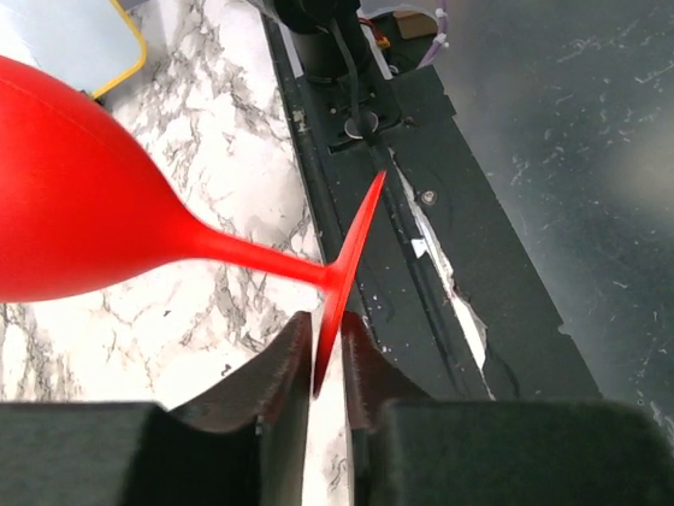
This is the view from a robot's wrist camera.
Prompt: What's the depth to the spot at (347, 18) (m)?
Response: 0.382 m

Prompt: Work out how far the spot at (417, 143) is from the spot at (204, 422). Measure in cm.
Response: 36.5 cm

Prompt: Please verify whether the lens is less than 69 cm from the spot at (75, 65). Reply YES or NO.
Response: YES

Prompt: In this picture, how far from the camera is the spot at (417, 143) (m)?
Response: 0.401 m

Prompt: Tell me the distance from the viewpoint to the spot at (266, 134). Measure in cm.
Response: 45.8 cm

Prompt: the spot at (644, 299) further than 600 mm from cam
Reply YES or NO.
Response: NO

